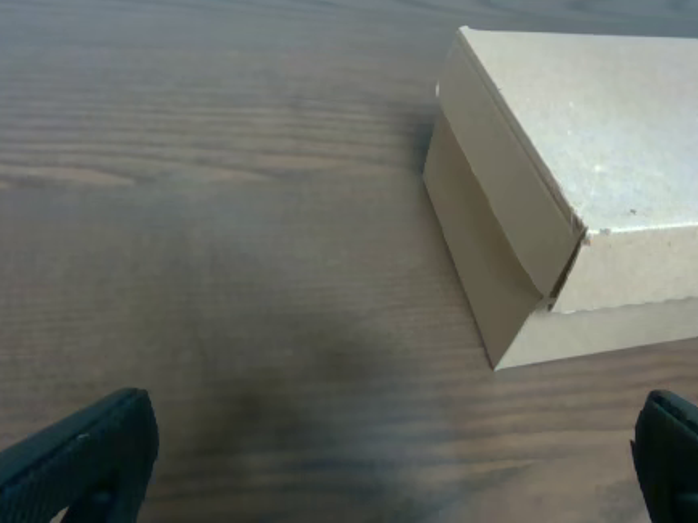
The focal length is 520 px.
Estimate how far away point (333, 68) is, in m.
0.401
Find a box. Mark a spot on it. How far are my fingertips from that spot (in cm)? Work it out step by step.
Where the fingertips would meet: at (385, 419), depth ≈ 9.5 cm
Box: at (665, 184), depth ≈ 19.2 cm
Forward = object depth - fingertip depth = 19.2 - 9.5 = 9.7 cm
Right of the fingertips ≈ 10.2 cm
Down from the fingertips ≈ -5.2 cm
Total distance = √(forward² + right² + down²) = √(9.7² + 10.2² + (-5.2)²) = 15.0 cm
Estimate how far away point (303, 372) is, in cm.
23.4
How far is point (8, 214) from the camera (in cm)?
26.7
